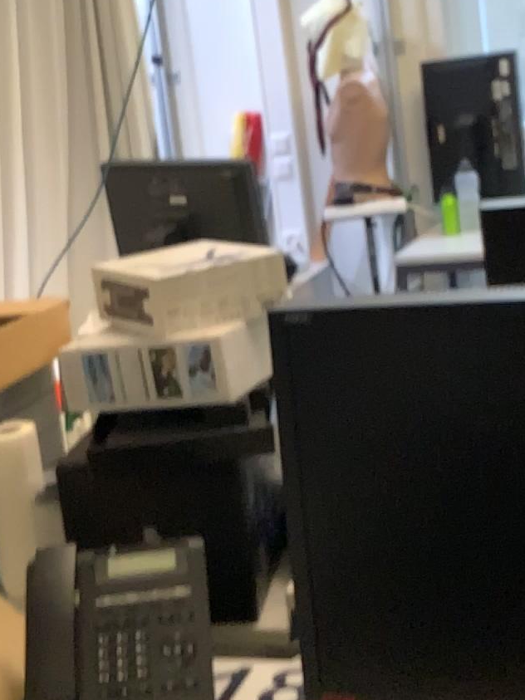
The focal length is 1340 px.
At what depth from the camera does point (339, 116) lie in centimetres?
493

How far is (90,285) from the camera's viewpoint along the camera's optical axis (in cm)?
199

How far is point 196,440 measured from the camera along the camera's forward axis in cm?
192

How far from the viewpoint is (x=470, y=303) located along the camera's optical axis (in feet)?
3.76

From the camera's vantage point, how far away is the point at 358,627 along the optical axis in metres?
1.22

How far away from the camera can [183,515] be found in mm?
1928

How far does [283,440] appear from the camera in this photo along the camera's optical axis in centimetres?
121

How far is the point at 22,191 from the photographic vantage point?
3.60 m

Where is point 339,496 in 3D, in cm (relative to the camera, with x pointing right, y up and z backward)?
(7, -13, -121)

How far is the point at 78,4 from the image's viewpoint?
3859mm
